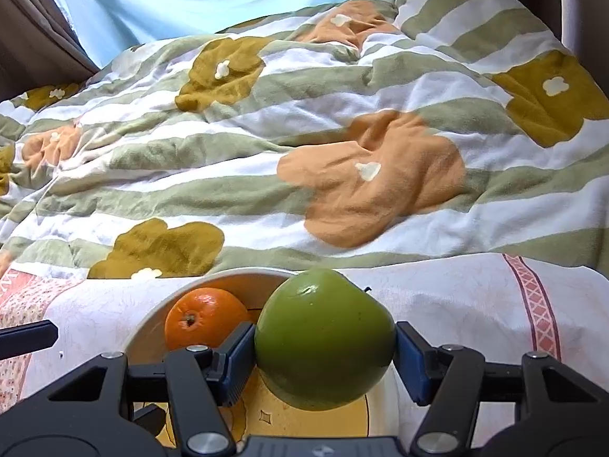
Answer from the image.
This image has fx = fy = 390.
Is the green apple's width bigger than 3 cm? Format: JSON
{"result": true}

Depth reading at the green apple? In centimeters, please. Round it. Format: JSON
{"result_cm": 12}

